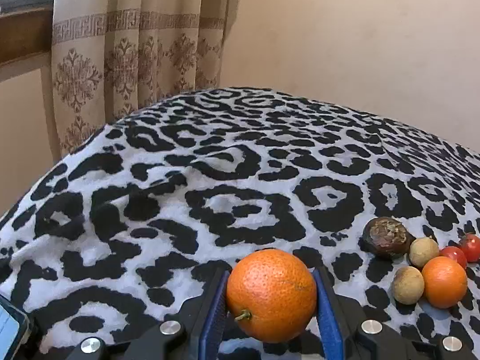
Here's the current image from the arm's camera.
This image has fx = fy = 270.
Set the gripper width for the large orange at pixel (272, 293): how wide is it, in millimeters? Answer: 33
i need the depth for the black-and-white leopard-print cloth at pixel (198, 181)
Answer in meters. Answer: 0.24
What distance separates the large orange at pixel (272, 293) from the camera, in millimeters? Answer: 95
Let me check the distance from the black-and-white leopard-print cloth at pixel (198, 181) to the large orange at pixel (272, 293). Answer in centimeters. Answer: 16
